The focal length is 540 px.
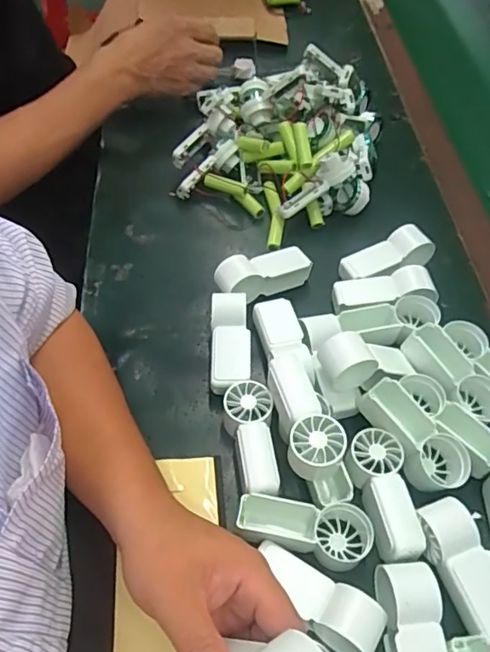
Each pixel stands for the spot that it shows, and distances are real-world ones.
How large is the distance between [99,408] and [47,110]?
36.0cm

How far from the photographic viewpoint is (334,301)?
514mm

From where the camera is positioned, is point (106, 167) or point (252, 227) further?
point (106, 167)

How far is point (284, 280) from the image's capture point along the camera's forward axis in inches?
20.58

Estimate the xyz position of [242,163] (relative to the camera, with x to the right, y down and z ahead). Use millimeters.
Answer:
(-3, -188, 634)

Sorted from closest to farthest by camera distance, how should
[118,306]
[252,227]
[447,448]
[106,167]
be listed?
[447,448], [118,306], [252,227], [106,167]

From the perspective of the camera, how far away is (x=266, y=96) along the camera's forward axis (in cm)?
61.7

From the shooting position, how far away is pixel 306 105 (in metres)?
0.615

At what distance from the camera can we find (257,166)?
2.028 ft

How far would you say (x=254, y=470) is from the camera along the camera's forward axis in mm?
399

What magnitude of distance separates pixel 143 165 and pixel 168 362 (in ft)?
0.971

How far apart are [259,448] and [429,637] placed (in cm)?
16.3

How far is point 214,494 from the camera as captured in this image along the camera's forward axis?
1.359 ft

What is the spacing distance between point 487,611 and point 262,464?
17.2 cm

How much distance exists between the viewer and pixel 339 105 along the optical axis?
2.019ft

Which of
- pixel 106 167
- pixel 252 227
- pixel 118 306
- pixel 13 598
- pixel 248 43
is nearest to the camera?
pixel 13 598

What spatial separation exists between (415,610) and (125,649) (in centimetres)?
18.8

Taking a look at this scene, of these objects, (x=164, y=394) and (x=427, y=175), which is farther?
(x=427, y=175)

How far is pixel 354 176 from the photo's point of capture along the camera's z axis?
1.943ft

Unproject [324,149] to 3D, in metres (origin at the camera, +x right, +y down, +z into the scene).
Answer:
(0.085, -0.191, 0.596)

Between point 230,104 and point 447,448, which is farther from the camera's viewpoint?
point 230,104

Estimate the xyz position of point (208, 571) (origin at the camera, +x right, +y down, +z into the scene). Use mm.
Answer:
(-21, 137, 300)

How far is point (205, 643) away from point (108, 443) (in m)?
0.143
